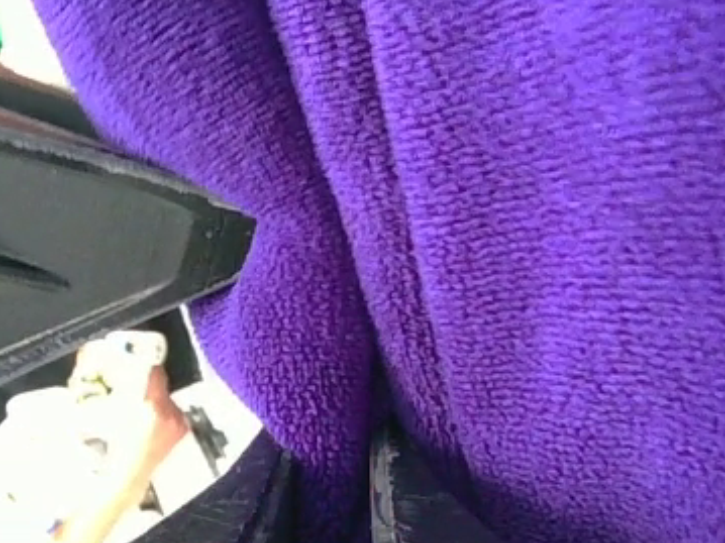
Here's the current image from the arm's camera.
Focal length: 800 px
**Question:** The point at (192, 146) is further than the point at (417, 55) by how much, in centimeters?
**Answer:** By about 2.4 cm.

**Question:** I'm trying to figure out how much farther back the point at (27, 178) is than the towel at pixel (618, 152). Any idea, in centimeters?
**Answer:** 5.1 cm behind.

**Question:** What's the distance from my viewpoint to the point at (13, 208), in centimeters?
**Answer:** The camera is 13.0 cm from the point at (13, 208).

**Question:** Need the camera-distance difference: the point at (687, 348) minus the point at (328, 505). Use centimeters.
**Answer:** -3.9 cm.

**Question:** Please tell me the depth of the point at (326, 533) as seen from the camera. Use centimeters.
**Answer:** Looks like 11.6 cm.

